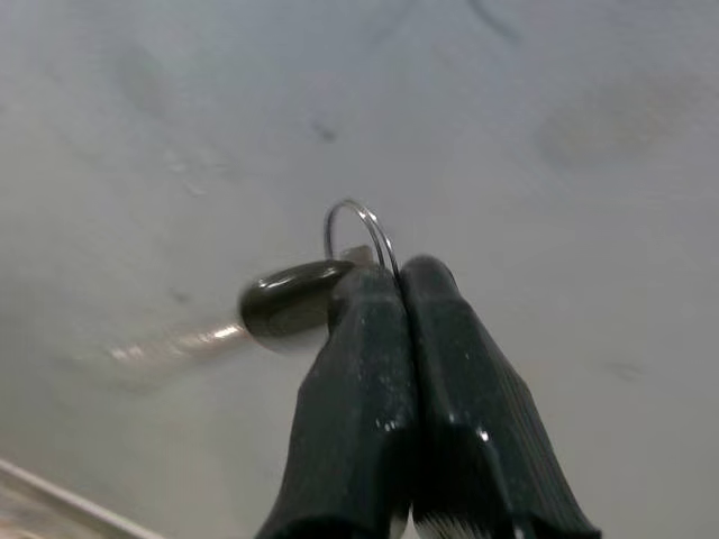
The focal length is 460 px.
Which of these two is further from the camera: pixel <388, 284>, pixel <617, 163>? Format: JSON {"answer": "pixel <617, 163>"}
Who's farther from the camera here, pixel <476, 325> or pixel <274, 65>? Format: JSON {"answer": "pixel <274, 65>"}
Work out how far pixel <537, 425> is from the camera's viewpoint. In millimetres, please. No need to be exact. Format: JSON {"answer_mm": 61}
